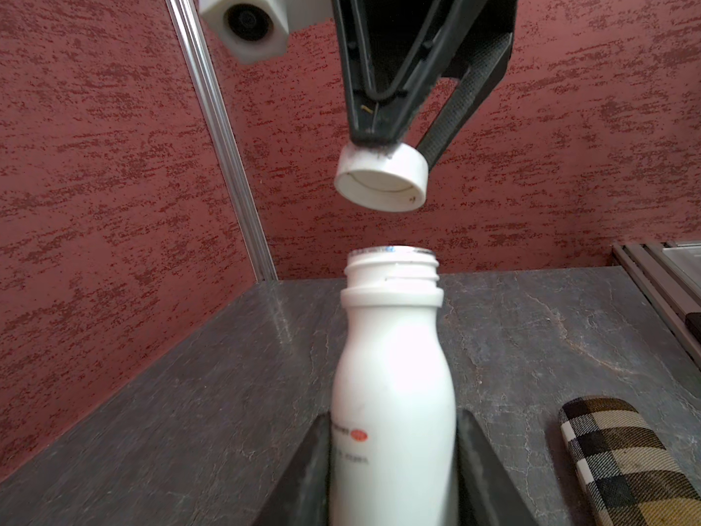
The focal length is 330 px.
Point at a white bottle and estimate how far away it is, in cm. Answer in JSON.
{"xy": [394, 491], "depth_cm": 7.3}
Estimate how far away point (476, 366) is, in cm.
38.7
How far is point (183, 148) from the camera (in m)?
0.63
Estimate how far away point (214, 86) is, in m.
0.68
